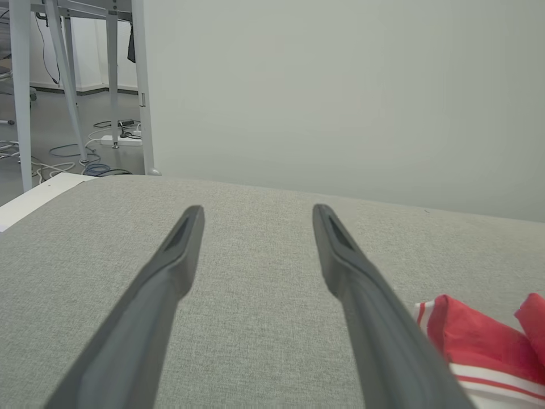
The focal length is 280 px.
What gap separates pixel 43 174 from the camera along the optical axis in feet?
3.877

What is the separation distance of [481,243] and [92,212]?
1.847 ft

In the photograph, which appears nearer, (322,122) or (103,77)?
(322,122)

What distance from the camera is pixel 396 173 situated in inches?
28.23

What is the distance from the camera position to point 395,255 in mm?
365

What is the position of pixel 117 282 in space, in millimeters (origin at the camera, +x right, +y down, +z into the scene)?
(-157, 79, 270)

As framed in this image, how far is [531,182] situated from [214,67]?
810 millimetres

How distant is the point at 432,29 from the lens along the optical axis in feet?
1.835

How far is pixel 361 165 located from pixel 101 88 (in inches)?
118.65

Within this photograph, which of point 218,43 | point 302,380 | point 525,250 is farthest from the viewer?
point 218,43

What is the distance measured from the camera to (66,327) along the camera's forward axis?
8.79 inches

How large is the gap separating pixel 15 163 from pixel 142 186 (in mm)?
1365

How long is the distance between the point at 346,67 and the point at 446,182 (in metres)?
0.378

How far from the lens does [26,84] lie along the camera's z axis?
827mm

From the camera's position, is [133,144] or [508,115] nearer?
[508,115]

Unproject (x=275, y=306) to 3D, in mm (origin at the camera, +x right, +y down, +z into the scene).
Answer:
(2, 98, 273)

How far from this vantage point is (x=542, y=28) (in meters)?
0.540

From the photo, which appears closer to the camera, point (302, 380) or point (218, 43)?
point (302, 380)

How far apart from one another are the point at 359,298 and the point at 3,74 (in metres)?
1.447

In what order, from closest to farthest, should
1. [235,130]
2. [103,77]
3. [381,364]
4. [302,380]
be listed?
[381,364] → [302,380] → [235,130] → [103,77]

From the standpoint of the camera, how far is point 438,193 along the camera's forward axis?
733 millimetres

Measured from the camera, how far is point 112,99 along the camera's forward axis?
53.89 inches

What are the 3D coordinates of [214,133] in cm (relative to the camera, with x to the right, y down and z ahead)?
(-15.2, -18.7, 71.1)
